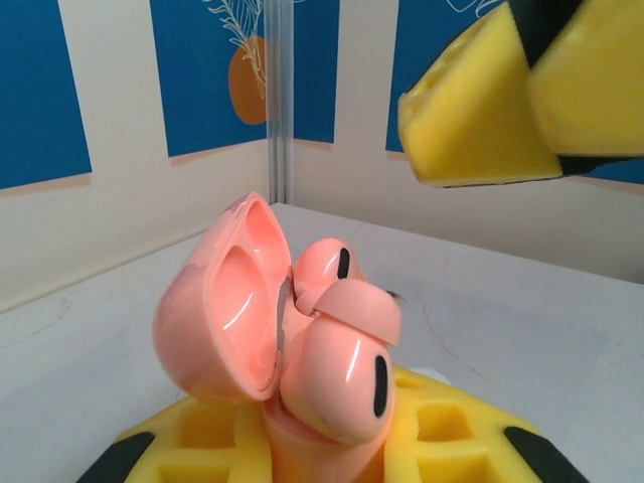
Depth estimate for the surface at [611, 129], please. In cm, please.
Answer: 6.6 cm
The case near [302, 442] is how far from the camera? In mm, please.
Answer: 60 mm
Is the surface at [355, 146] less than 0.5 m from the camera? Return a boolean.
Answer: false
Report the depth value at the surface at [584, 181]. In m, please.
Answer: 0.594 m
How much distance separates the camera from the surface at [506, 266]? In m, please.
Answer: 0.587 m
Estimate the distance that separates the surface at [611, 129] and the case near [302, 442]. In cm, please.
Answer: 7.2 cm
